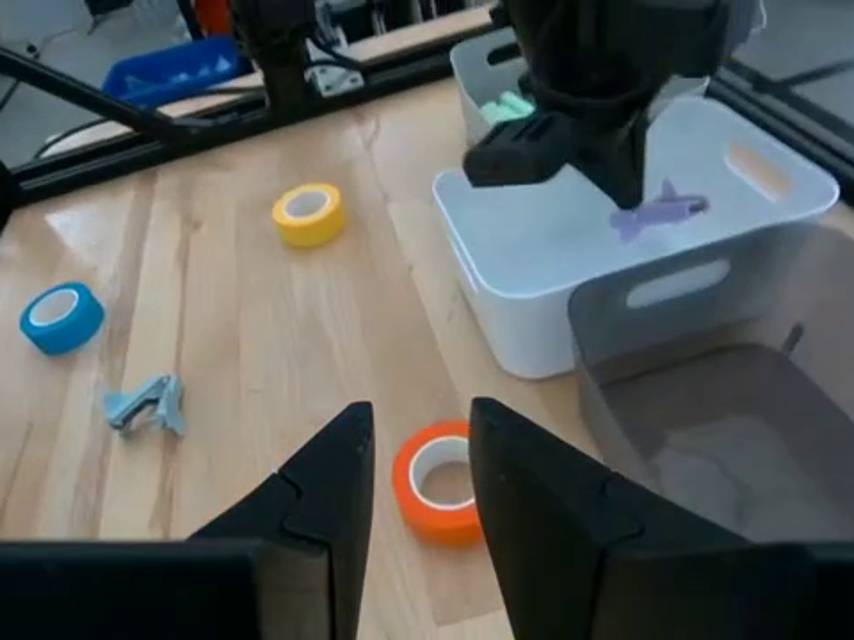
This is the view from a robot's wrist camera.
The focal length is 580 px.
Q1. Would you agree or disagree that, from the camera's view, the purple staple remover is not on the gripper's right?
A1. disagree

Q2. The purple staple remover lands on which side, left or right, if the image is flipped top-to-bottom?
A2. right

